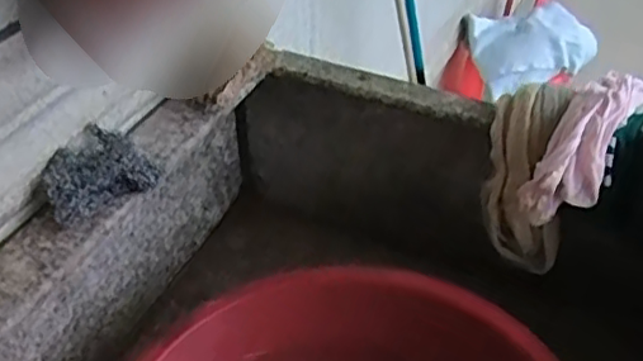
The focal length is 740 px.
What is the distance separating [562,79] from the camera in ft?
5.473

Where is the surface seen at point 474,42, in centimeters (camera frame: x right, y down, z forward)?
(35.8, -32.3, 172.1)

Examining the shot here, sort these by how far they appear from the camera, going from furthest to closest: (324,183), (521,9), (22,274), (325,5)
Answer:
(521,9)
(325,5)
(324,183)
(22,274)

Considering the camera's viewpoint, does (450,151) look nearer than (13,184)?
No

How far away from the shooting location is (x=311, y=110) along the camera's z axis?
794mm

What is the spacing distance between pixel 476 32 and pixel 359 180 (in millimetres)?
1021

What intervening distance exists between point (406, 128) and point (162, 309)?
1.067 feet

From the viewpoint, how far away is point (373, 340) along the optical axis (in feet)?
2.158

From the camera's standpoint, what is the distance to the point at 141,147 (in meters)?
0.673

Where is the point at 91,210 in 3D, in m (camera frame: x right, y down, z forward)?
(-0.185, 0.025, 0.606)

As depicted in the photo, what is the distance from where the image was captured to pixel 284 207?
89.7 cm

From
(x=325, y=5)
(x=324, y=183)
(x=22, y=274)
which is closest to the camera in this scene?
(x=22, y=274)

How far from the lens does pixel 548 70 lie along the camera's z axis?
1642mm

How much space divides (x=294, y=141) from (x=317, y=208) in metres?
0.091

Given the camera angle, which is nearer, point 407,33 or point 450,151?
point 450,151

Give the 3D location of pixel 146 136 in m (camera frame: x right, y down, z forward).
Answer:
(-0.161, -0.041, 0.693)

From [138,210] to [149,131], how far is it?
0.084 m

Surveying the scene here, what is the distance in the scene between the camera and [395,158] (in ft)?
2.581

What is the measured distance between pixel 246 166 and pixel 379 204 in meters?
0.169

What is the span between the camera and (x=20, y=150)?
1.891 ft

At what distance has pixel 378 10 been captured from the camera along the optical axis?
40.17 inches

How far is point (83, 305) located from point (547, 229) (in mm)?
433

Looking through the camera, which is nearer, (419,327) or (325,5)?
(419,327)
